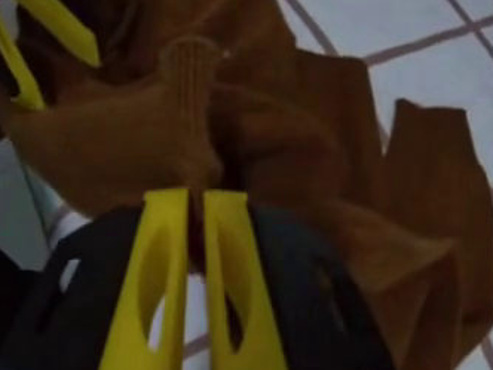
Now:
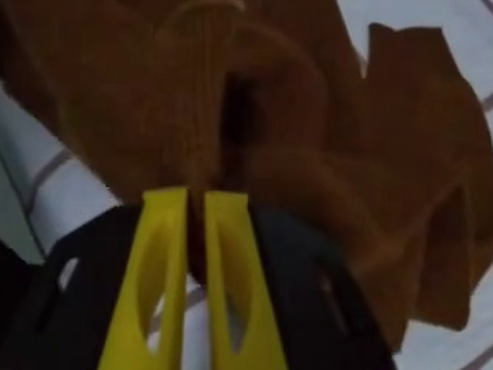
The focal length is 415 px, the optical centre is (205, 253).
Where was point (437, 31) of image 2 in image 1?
[461, 112]
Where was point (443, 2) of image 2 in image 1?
[471, 81]
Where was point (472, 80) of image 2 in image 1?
[487, 166]
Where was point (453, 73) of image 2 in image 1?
[470, 157]
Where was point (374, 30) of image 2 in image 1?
[401, 106]
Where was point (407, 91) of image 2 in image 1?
[423, 172]
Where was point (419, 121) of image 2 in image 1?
[429, 204]
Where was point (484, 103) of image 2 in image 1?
out of view
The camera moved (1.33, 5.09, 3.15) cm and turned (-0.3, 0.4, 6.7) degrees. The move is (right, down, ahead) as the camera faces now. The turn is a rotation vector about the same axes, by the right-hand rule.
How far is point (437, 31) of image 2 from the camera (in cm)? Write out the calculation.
Same point in image 1: (461, 112)
Lens distortion: too large to triangulate
Depth ≈ 39.3 cm
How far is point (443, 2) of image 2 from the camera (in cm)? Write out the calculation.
Same point in image 1: (471, 81)
Lens distortion: too large to triangulate
Depth ≈ 40.5 cm
